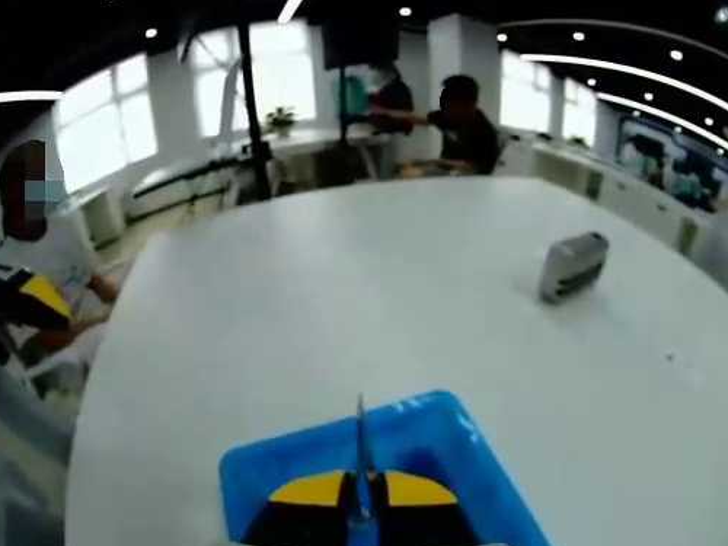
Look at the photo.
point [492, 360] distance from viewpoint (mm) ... 234
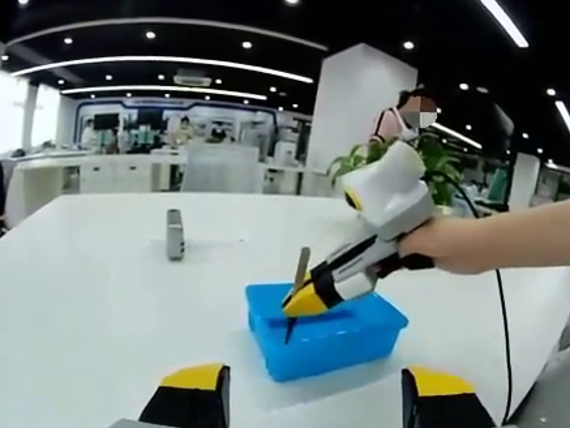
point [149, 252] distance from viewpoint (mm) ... 503
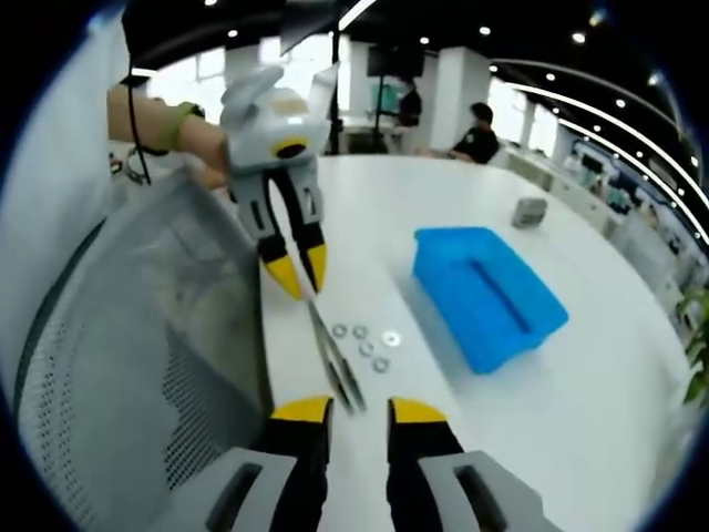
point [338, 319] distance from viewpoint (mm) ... 227
